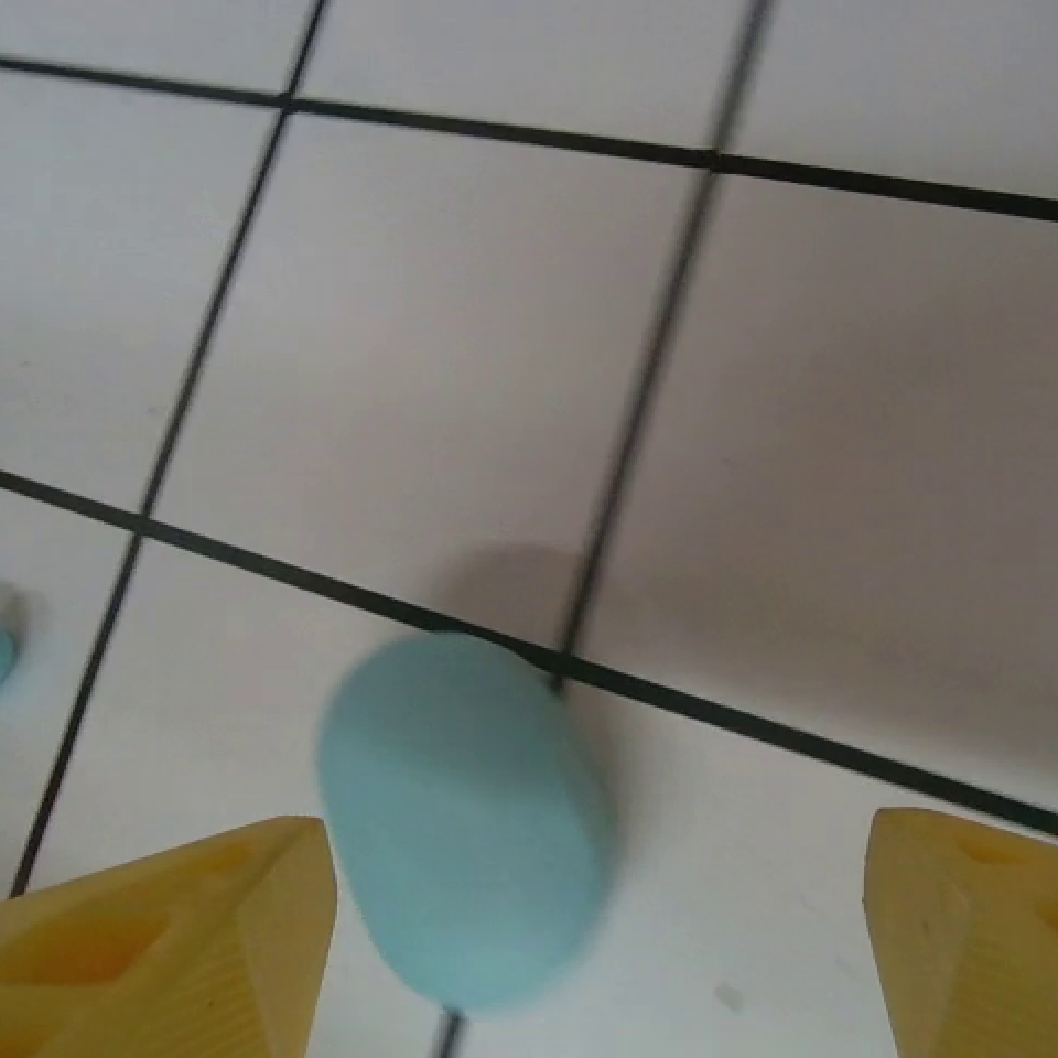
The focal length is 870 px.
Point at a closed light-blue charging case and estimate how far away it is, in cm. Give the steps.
Location: (466, 818)
Endpoints: (383, 647), (551, 982)
Span in the image = √((551 − 383)² + (982 − 647)²) = 375 px
Real span ≈ 5.8 cm
Depth = focal length × real span / span in the image = 870 × 5.8 / 375 = 13.5 cm
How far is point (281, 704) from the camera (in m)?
0.173
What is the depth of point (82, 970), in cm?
7.1
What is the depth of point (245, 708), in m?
0.174
